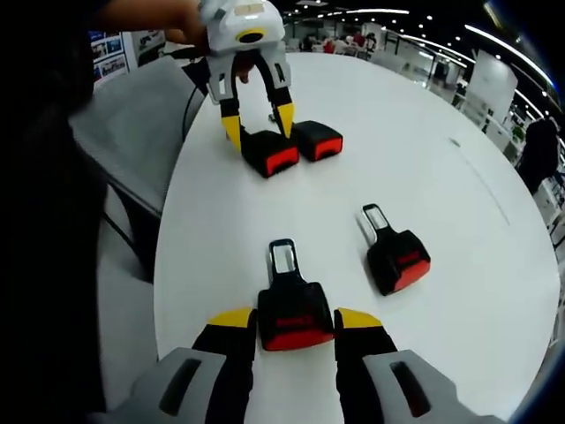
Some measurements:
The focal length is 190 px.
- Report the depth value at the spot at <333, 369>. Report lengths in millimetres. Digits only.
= 108
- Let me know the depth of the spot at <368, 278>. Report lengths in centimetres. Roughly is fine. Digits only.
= 15
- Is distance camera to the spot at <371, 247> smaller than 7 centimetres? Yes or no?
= no
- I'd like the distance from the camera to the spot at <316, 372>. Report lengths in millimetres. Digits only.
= 108
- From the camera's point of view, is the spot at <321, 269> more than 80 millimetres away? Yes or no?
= yes
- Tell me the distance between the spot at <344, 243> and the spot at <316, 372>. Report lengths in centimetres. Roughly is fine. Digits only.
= 12
